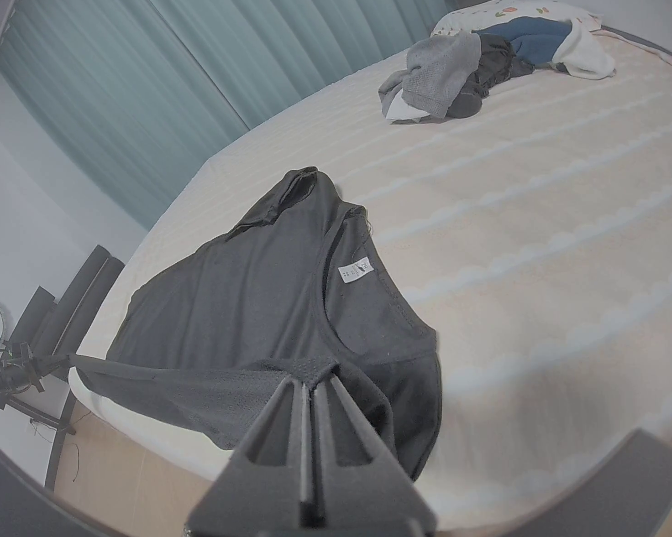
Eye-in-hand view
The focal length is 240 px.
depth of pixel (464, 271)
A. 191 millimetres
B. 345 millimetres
A. 191 millimetres

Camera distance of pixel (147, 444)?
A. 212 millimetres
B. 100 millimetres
A. 212 millimetres

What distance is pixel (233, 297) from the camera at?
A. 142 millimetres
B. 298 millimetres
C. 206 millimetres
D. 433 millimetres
B. 298 millimetres

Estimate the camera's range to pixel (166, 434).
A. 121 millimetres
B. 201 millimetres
B. 201 millimetres

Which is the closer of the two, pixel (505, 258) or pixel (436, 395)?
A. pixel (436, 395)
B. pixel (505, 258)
A. pixel (436, 395)

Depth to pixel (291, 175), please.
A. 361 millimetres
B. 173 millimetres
A. 361 millimetres

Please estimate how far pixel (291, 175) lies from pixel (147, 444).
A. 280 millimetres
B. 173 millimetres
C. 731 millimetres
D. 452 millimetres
D. 452 millimetres

